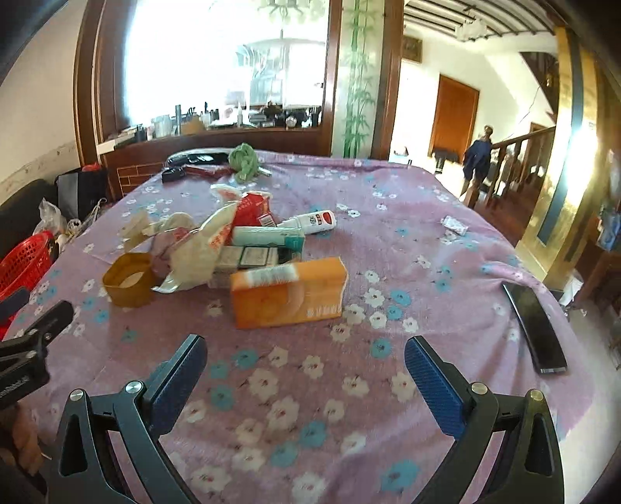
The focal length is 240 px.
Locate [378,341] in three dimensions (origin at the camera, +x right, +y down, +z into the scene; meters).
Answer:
(0.067, 0.068, 0.206)

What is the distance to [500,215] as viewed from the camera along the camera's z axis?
2179 millimetres

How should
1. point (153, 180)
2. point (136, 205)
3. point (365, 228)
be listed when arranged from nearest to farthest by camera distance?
point (365, 228) → point (136, 205) → point (153, 180)

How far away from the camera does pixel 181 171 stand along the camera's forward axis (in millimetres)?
552

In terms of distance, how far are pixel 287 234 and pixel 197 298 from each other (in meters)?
0.119

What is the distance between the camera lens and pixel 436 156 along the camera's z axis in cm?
364.2

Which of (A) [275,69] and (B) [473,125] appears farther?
(B) [473,125]

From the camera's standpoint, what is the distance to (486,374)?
0.166 m

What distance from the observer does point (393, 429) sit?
13.7 centimetres

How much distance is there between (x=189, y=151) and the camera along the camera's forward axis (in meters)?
0.643

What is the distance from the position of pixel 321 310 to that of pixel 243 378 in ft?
0.309

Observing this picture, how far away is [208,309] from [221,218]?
0.307ft

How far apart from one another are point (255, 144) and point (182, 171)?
1.265ft

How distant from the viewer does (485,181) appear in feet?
7.498

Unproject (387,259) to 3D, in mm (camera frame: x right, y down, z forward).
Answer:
(109, -11, 307)

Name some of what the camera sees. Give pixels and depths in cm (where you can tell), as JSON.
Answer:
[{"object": "tub", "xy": [130, 278], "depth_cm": 24.1}, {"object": "white bottle", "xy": [313, 222], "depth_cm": 33.7}, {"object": "black phone", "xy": [538, 330]}, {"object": "teal tube box", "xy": [268, 236], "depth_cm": 24.6}, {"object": "orange box", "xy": [287, 293], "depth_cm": 20.7}]

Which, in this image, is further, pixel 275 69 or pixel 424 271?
pixel 275 69

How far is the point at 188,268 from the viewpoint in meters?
0.182
